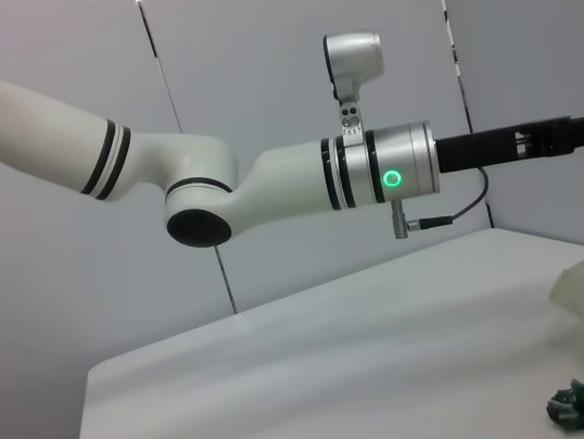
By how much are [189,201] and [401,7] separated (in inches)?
21.37

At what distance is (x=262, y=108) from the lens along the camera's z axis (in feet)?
2.918

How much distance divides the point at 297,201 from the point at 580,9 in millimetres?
397

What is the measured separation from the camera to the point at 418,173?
1.512ft

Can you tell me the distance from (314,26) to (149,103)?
243mm

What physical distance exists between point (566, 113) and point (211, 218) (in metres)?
0.457

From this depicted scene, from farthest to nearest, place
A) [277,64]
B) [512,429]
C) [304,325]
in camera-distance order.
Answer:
[277,64] > [304,325] > [512,429]

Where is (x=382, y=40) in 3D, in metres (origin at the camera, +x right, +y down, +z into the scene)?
(0.125, -0.247, 0.910)

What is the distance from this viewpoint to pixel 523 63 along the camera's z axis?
2.581 feet

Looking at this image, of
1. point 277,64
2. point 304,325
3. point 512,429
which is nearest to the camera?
point 512,429

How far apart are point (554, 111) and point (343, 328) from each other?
34.9cm

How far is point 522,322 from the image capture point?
62.0cm

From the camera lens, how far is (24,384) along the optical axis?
86.8 centimetres

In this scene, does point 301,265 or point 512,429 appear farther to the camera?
point 301,265

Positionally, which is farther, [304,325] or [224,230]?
[304,325]

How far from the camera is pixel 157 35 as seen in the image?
2.793 ft

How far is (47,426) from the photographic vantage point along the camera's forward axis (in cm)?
88.1

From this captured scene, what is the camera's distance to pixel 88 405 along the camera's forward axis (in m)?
0.719

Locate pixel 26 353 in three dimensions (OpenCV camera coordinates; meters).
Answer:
(-0.343, 0.174, 0.864)

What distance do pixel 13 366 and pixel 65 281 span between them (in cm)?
12.7

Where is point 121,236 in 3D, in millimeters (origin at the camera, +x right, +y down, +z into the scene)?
(-225, 22, 874)

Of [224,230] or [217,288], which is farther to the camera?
[217,288]

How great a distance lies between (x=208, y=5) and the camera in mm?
860
